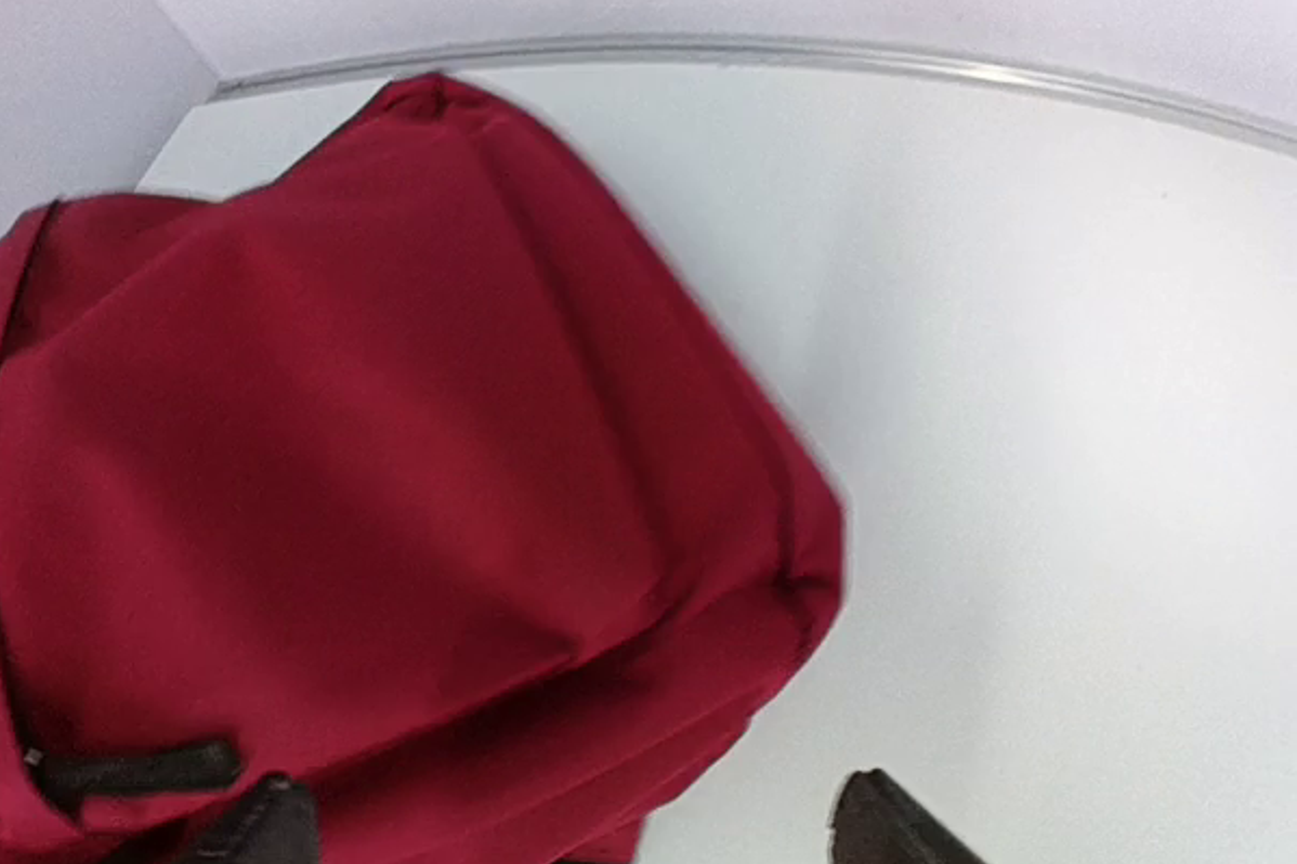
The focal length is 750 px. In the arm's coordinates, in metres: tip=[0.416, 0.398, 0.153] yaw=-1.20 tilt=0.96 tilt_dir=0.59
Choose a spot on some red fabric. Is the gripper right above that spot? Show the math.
Red fabric: pixel (360, 468)
Where the gripper would land: (732, 794)
Gap right in the picture ≈ -0.057 m
Gap up in the picture ≈ 0.067 m
Picture right, in the arm's axes = (cos(yaw), sin(yaw)) = (cos(-1.20), sin(-1.20)) = (0.362, -0.932)
Picture up, in the arm's axes = (-sin(yaw), cos(yaw)) = (0.932, 0.362)
Move = gap right × picture right + gap up × picture up = -0.057 × (0.362, -0.932) + 0.067 × (0.932, 0.362) = (0.042, 0.077) m
Goal = tip + move = (0.416, 0.398) + (0.042, 0.077) = (0.458, 0.475) m
Length of the move = √(0.042² + 0.077²) = 0.088 m
Lined up (within 0.02 m)? 0.088 ≥ 0.02, so no
